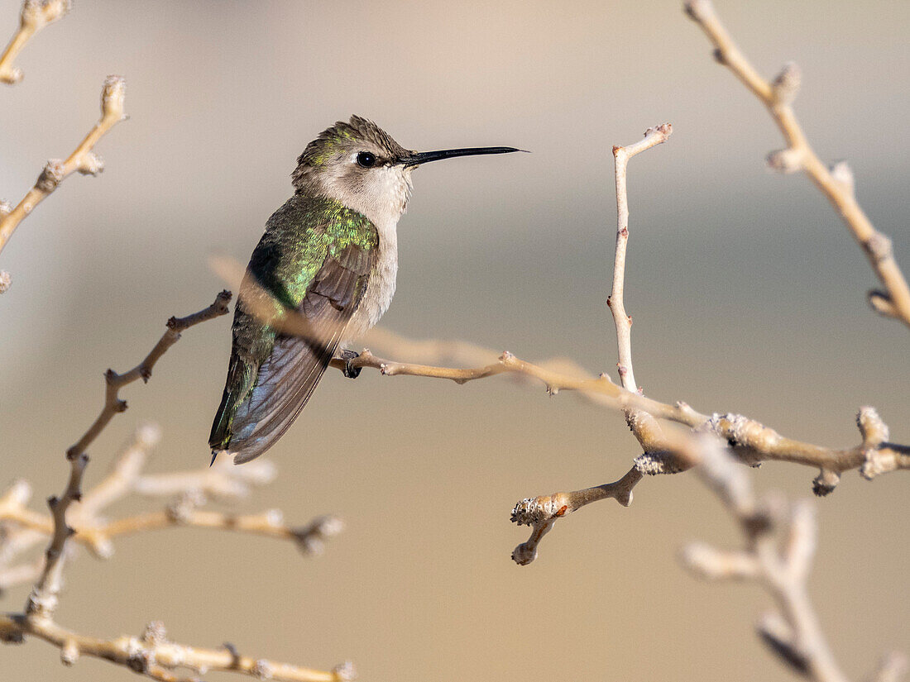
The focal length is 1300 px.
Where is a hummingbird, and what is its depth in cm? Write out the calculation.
Pixel: (318, 279)
Endpoints: (214, 460), (385, 135)
Span in pixels = sqrt((385 - 214)**2 + (460 - 135)**2) = 367 px
Real span ~ 5.7 cm
Depth = focal length * real span / span in pixels = 1300 * 5.7 / 367 = 20.2 cm
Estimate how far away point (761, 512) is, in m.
0.09
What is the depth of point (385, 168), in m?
0.21
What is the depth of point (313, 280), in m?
0.20
